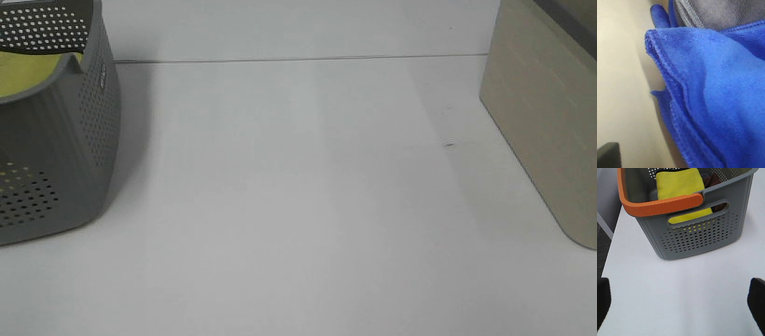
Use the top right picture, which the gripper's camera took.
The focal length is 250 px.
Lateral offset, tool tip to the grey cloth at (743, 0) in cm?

right 3.0 centimetres

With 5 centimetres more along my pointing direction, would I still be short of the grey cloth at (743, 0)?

yep

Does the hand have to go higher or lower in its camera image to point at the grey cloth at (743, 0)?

up

